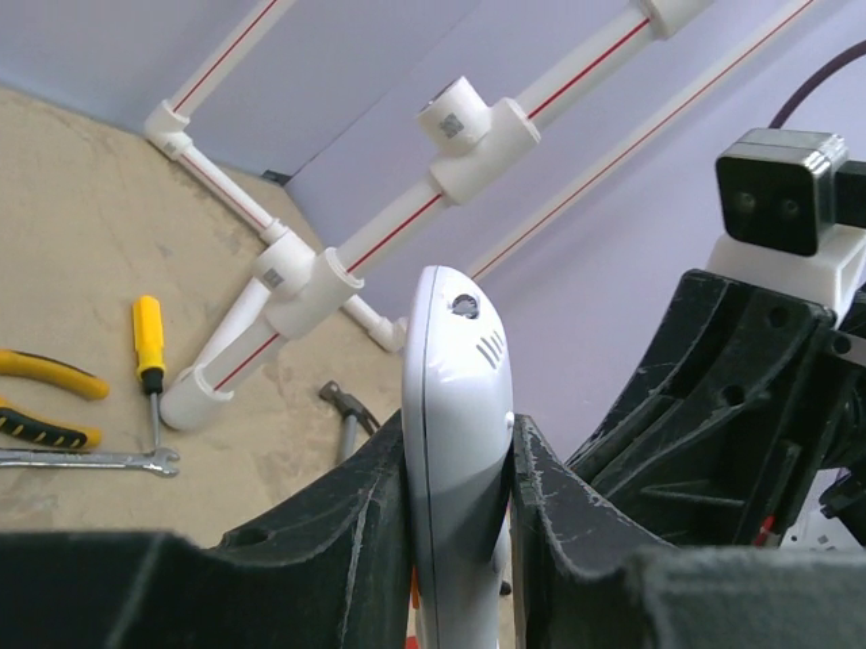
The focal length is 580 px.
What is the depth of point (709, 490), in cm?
21.1
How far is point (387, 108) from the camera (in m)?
0.923
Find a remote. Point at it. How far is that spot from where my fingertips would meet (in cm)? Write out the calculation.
Where the fingertips would meet: pixel (466, 425), depth ≈ 14.8 cm
Remote: pixel (456, 392), depth ≈ 9.8 cm
Ahead = object depth − fingertip depth = 9.8 − 14.8 = -5.0 cm
Right of the fingertips ≈ 0.1 cm
Down from the fingertips ≈ -1.4 cm
Distance = √(ahead² + right² + down²) = √((-5.0)² + 0.1² + (-1.4)²) = 5.2 cm
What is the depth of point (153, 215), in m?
0.575
